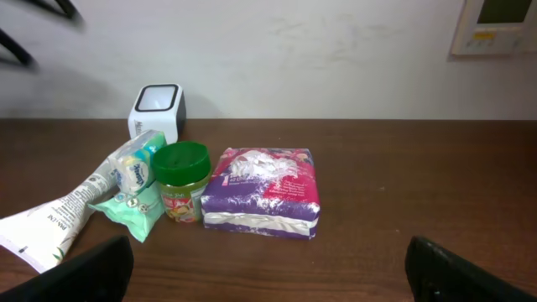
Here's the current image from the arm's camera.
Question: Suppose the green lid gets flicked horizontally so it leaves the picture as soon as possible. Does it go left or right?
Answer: left

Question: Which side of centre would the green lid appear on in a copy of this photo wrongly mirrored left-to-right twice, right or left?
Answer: left

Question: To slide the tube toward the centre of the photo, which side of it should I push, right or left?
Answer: left

